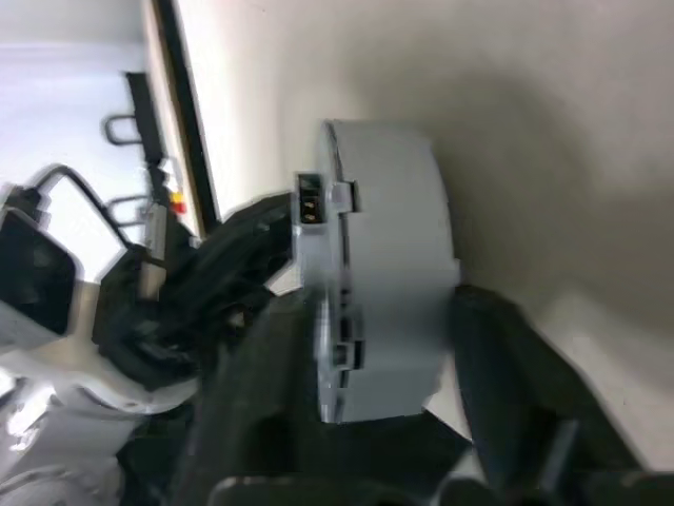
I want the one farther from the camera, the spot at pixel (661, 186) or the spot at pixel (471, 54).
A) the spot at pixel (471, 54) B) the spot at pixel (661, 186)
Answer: A
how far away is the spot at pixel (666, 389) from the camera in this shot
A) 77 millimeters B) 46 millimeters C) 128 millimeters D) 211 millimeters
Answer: A
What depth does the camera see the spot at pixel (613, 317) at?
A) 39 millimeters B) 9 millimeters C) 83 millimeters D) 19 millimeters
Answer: C
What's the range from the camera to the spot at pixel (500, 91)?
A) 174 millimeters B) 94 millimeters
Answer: B
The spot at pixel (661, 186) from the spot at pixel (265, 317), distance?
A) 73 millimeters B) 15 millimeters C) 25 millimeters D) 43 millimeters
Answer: A
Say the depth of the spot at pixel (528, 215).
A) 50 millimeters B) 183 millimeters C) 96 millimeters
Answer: C
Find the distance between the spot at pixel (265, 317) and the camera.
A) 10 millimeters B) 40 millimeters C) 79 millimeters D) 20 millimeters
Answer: C
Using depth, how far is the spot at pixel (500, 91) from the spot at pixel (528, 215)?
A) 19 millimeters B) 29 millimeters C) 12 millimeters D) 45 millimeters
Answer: B
